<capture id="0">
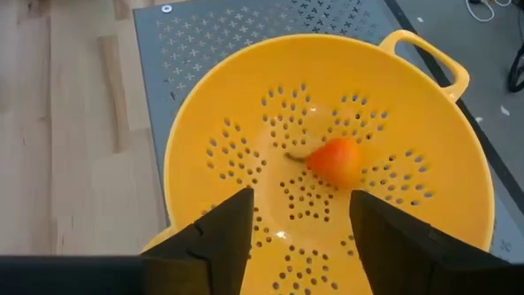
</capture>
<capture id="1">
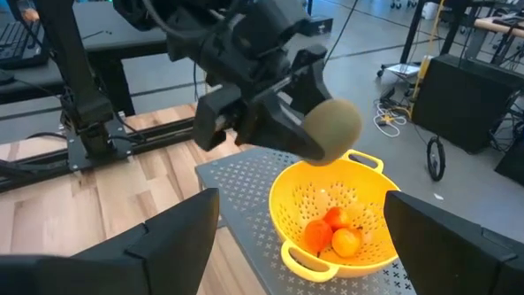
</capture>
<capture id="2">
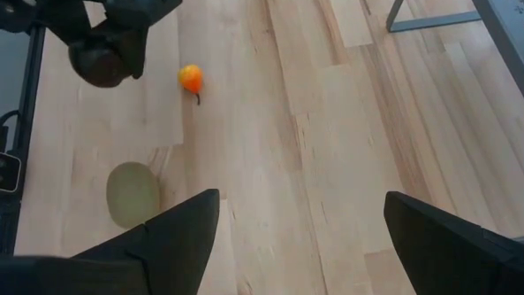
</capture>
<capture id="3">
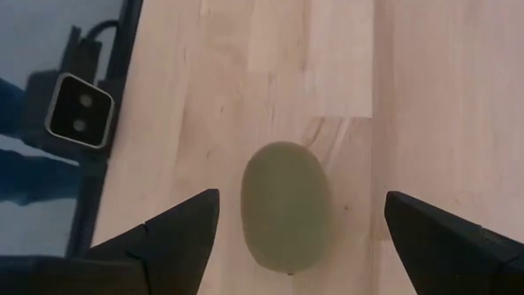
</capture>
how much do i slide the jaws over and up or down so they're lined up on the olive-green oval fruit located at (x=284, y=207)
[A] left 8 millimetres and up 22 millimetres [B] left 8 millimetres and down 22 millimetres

[B]

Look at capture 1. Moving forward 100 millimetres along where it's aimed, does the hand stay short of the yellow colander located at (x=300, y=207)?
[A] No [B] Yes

[B]

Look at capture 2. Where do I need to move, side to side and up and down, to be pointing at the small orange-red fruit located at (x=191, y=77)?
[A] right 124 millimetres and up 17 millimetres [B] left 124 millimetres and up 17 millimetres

[B]

